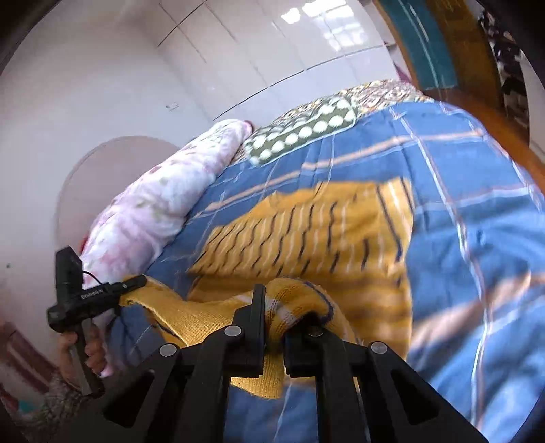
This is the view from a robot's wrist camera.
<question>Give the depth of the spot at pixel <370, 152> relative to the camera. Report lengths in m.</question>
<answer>About 0.415 m from the camera.</answer>
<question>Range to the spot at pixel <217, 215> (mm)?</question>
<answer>I'd say 620 mm.</answer>
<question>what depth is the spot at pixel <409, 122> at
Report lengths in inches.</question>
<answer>The camera is 16.0 in from the spot at pixel <409, 122>.</answer>
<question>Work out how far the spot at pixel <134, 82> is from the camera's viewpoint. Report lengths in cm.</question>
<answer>The camera is 130.4 cm from the spot at pixel <134, 82>.</answer>
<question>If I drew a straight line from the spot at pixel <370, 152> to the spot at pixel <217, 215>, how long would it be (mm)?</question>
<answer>About 461 mm apart.</answer>
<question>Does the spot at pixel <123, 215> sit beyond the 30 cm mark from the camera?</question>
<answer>Yes.</answer>
